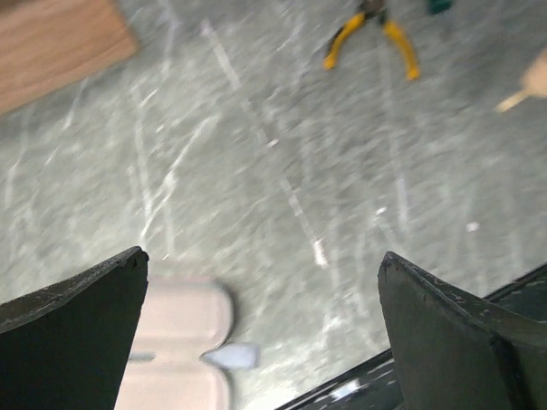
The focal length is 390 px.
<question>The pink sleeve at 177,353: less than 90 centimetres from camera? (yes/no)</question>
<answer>yes</answer>
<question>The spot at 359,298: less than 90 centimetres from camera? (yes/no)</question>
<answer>yes</answer>
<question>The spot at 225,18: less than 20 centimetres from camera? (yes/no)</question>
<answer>no</answer>
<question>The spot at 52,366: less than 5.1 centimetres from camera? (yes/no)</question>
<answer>no</answer>
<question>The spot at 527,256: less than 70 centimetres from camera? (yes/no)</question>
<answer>yes</answer>
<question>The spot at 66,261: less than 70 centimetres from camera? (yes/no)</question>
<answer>yes</answer>
